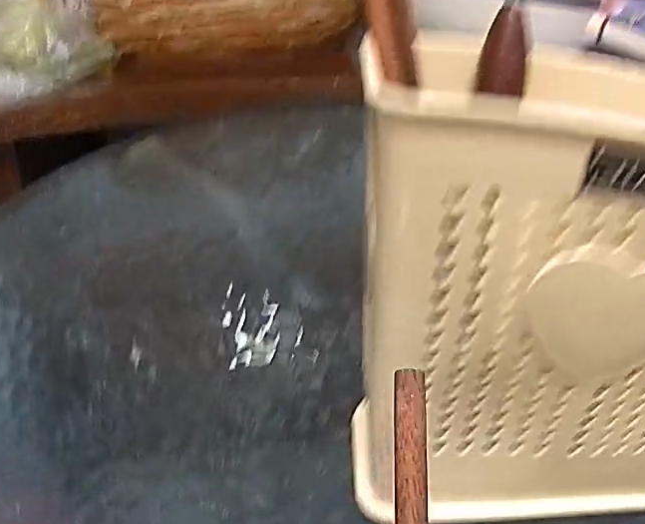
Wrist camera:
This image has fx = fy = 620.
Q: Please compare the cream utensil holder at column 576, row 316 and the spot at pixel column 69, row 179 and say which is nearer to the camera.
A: The cream utensil holder at column 576, row 316
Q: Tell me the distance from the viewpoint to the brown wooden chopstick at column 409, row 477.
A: 11.1 centimeters
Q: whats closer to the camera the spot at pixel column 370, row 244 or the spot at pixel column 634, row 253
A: The spot at pixel column 634, row 253
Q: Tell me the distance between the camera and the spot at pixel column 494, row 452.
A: 18.9 centimeters
